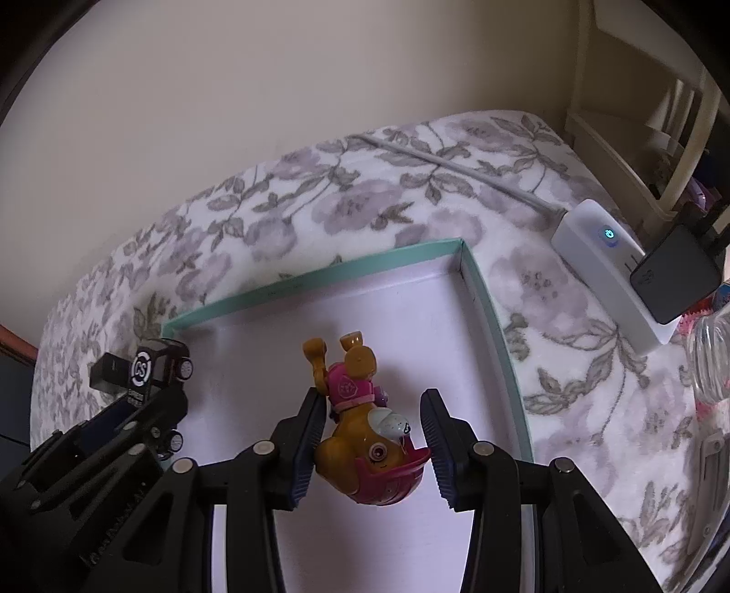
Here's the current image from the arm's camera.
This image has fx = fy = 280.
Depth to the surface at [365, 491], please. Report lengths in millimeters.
About 87 millimeters.
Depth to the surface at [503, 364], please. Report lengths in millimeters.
About 130 millimeters.
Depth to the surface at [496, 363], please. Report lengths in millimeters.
About 141 millimeters.
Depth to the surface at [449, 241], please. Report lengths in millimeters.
About 156 millimeters.
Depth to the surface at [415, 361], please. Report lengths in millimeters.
About 162 millimeters.
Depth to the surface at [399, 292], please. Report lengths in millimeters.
About 181 millimeters.
